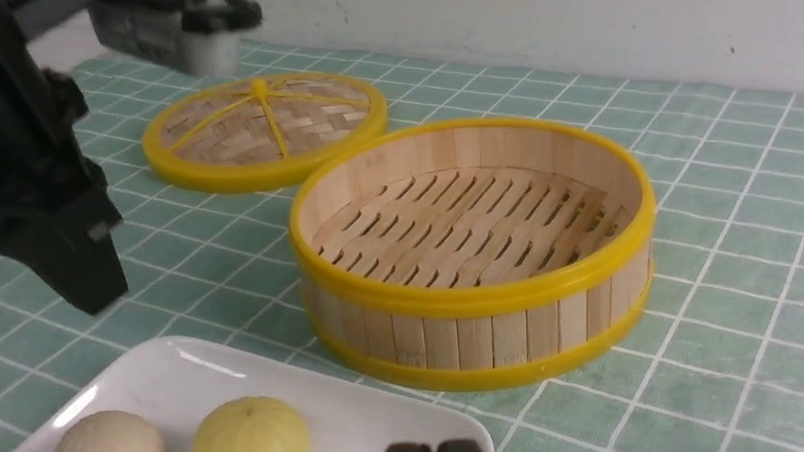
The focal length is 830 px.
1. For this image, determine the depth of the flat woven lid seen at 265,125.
66.4 cm
